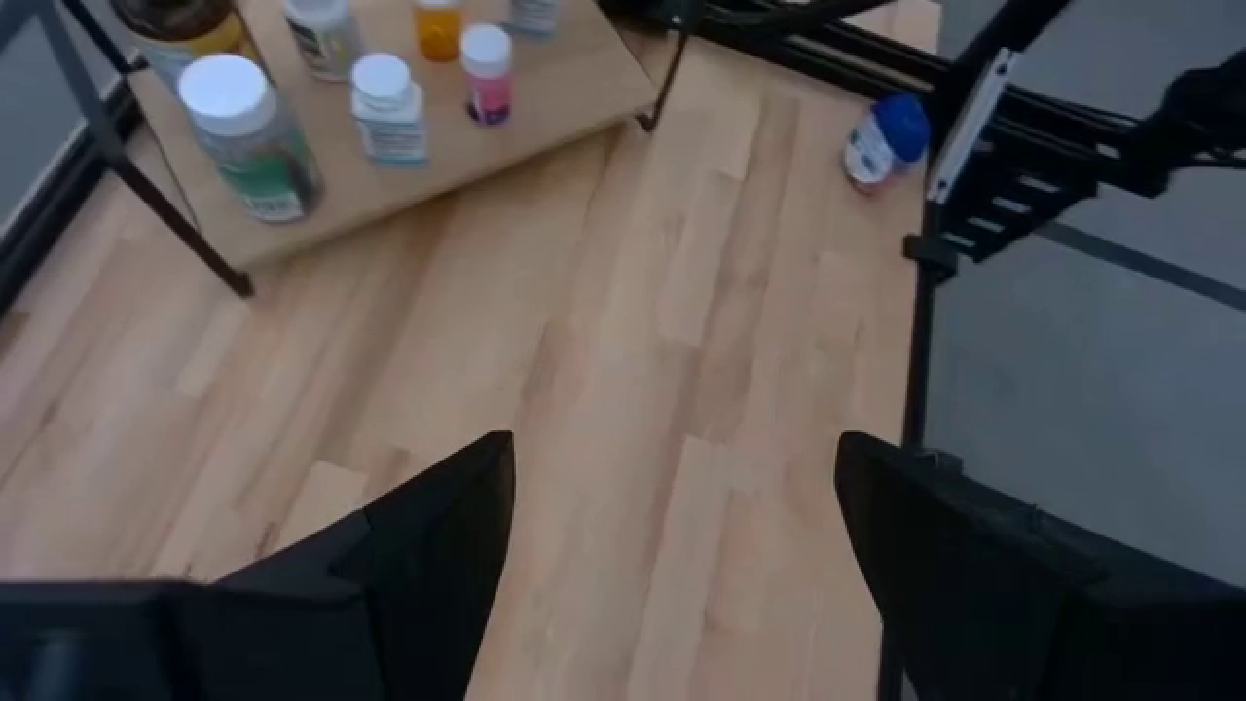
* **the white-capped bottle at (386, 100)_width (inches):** 1.9
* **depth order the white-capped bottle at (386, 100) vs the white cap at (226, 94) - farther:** white-capped bottle
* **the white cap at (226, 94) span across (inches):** 1.9
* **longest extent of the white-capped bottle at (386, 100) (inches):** 3.4
